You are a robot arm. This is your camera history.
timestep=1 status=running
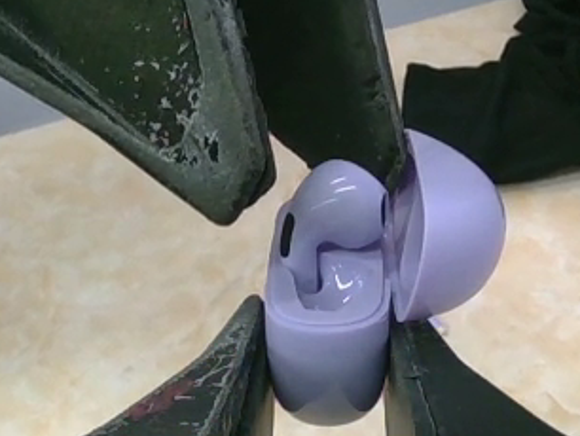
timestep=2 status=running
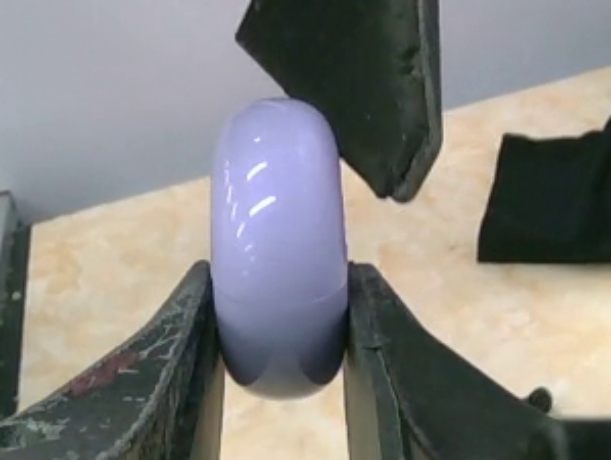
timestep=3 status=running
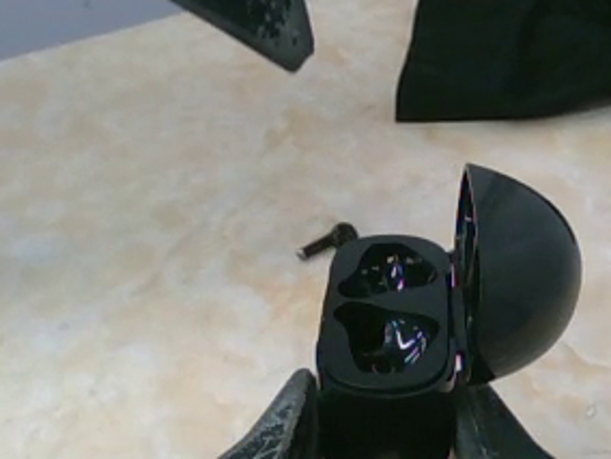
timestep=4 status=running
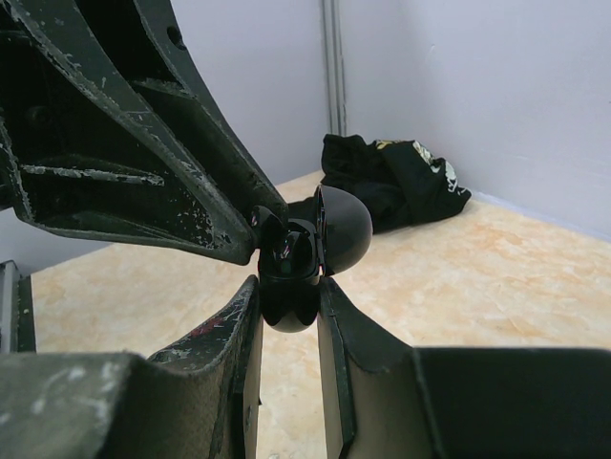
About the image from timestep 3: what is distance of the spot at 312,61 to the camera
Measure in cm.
approximately 61.6cm
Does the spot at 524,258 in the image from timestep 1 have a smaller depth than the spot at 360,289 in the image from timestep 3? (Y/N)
N
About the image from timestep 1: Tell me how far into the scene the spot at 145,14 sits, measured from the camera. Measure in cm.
approximately 10.9cm
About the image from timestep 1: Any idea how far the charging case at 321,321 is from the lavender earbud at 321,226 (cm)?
approximately 1.8cm
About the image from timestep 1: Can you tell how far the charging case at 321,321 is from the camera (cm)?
approximately 11.3cm
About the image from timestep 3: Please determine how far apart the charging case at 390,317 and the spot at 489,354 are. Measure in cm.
approximately 1.6cm
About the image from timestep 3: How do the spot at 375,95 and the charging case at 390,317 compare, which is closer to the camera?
the charging case at 390,317
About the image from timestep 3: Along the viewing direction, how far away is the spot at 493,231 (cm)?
approximately 12.4cm
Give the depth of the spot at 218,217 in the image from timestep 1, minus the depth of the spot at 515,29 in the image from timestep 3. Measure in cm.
-46.3cm
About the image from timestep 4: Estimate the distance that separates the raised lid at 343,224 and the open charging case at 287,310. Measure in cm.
approximately 3.3cm
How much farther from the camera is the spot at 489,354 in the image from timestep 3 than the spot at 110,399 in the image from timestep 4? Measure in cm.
8.8cm
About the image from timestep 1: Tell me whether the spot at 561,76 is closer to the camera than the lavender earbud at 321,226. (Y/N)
N
